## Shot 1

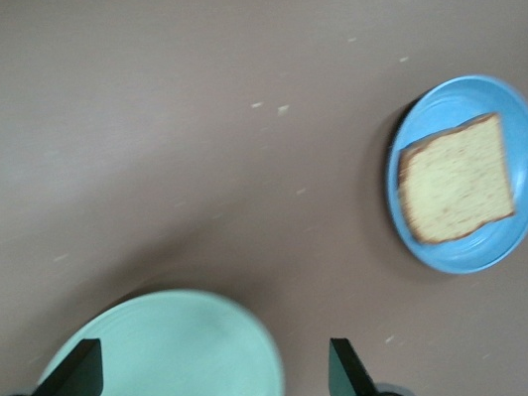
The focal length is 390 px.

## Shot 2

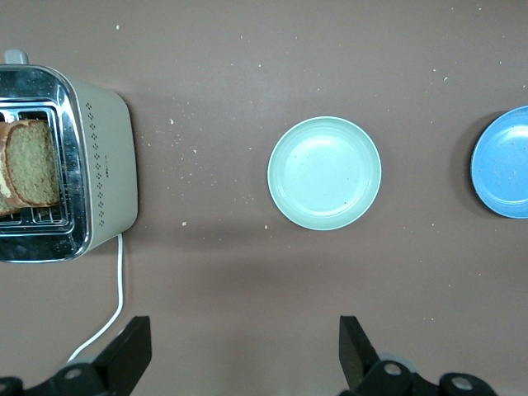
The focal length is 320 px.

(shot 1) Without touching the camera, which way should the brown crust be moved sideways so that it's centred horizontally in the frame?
Left.

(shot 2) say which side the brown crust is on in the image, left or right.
Left.

